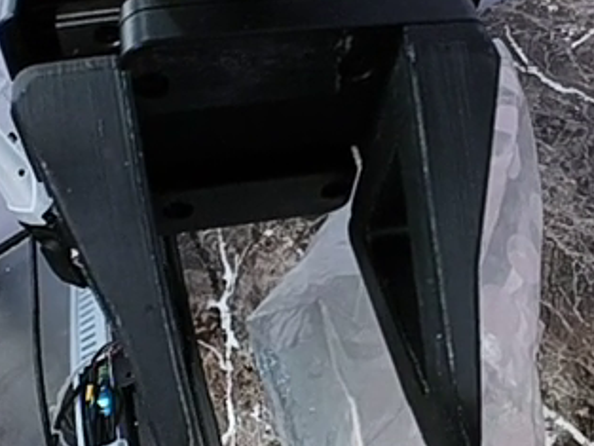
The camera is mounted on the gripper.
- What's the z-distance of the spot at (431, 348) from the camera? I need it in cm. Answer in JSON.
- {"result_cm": 11}
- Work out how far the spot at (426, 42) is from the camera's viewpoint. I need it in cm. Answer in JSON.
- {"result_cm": 12}
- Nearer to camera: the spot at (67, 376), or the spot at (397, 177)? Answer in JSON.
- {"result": "spot at (397, 177)"}
